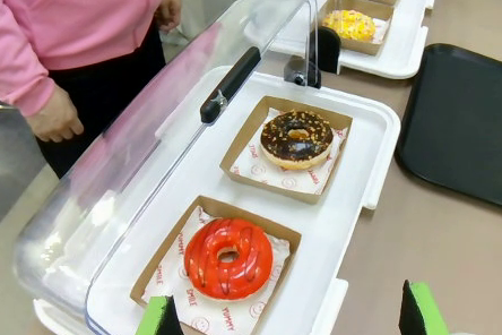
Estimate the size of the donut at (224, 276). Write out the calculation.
Actual size ~ 9.0 cm
Edge pixels: (184, 259), (271, 259)
Size in the image = 271 - 184 = 87 px
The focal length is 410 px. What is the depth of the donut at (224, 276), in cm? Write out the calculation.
Distance = focal length * actual size / size in the image = 410 * 9.0 / 87 = 42.4 cm
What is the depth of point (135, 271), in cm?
44.5
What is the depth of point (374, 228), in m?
0.472
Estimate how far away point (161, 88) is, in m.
0.368
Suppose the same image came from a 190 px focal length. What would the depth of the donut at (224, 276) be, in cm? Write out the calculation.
Distance = focal length * actual size / size in the image = 190 * 9.0 / 87 = 19.7 cm
